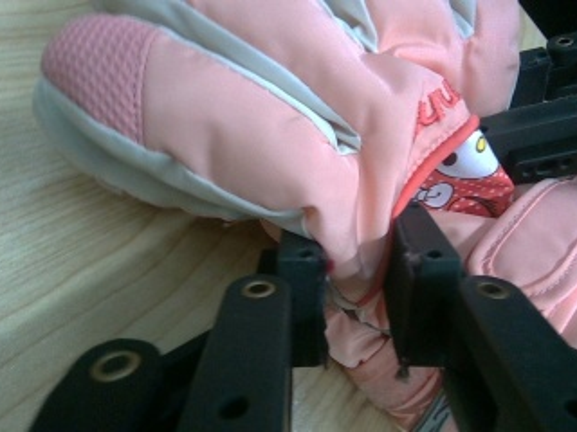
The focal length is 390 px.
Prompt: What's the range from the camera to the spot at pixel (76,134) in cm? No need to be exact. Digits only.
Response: 8

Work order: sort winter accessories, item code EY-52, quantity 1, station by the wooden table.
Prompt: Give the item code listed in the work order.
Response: The item code listed is EY-52.

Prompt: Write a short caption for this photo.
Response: Robot gripper grasping a pink padded glove

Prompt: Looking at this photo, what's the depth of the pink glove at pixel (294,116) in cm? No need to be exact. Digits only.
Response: 8

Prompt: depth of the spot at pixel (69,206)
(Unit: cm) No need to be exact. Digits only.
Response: 11

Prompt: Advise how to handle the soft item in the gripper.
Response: Grip it firmly enough to hold the padded fabric, and lift it slowly so it doesn't slip or snag.

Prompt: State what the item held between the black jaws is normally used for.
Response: It is worn on the hand to keep it warm or protected.

